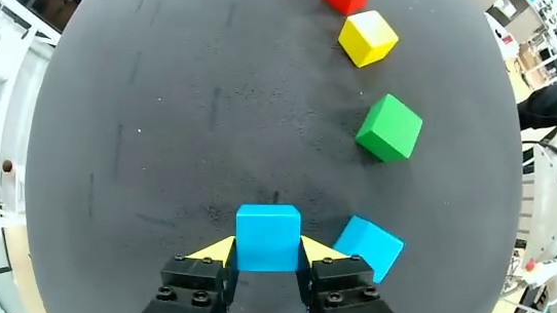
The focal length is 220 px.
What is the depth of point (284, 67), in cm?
15.2
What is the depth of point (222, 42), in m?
0.157
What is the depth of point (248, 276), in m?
0.137
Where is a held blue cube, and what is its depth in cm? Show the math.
Pixel: (266, 236)
Opposite edges: (235, 238), (299, 238)
Size in pixels = 299 - 235 = 64 px
Real size ≈ 3.0 cm
Distance from the camera = focal length · real size / size in pixels = 220 · 3.0 / 64 = 10.3 cm
